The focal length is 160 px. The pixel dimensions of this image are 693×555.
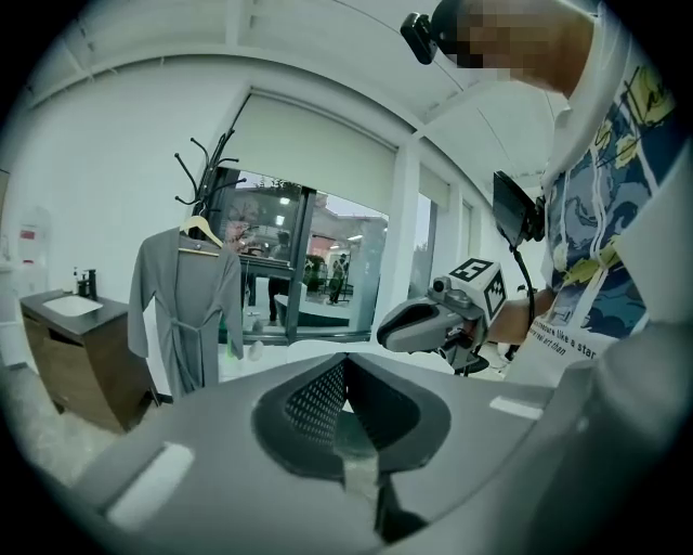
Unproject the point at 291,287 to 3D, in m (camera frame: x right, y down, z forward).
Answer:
(-0.428, 0.094, 1.231)

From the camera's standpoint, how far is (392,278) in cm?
142.7

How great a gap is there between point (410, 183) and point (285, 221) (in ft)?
4.009

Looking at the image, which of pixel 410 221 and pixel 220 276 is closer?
pixel 220 276

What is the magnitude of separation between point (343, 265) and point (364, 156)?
1.049 metres

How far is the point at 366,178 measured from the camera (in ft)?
4.468

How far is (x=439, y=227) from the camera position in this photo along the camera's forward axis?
6.565 feet

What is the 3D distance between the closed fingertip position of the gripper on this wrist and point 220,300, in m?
0.776

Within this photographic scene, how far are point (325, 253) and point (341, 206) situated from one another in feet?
1.456

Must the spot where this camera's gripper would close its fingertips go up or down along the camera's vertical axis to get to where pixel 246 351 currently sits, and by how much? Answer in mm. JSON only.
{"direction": "down", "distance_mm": 497}

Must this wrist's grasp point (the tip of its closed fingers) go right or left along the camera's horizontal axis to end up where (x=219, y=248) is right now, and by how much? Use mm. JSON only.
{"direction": "left", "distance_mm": 580}

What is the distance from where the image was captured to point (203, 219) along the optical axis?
55.0cm

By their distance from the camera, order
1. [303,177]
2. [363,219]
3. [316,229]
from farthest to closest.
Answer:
[363,219]
[316,229]
[303,177]

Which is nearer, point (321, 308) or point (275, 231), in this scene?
point (275, 231)

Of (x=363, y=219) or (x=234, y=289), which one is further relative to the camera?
(x=363, y=219)

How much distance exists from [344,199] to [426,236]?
1211 mm

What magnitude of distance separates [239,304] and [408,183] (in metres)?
1.665

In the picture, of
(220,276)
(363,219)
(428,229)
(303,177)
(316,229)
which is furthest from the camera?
(428,229)

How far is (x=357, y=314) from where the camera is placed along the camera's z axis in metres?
1.639

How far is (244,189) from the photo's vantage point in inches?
41.40

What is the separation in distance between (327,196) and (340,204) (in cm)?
13.4

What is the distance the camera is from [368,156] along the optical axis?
1353mm

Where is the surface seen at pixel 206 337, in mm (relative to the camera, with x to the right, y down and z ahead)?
(-639, 282, 582)

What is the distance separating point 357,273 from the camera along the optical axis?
1.569 meters

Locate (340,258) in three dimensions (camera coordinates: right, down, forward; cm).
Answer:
(-5.8, -15.5, 146.5)

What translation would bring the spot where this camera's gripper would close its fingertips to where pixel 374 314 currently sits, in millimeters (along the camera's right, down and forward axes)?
(285, 372, 1621)

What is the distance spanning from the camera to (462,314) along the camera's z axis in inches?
7.09
